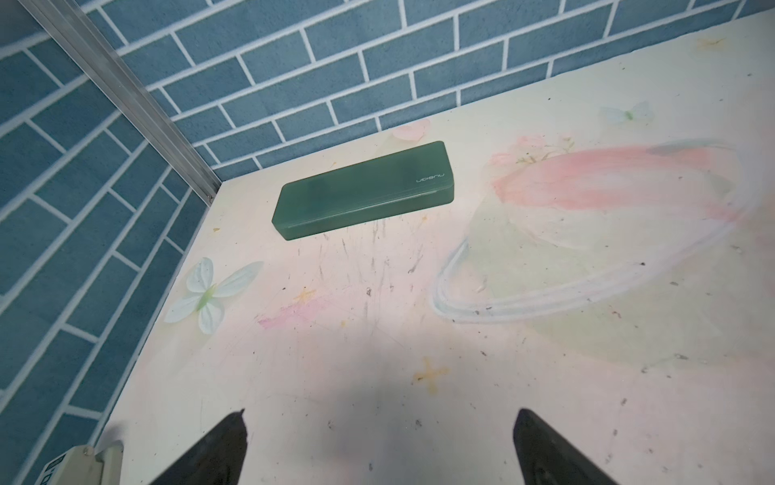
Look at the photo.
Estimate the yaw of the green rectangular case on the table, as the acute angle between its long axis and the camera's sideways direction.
2 degrees

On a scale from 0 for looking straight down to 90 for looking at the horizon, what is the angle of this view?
44 degrees

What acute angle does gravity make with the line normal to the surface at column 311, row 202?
6 degrees

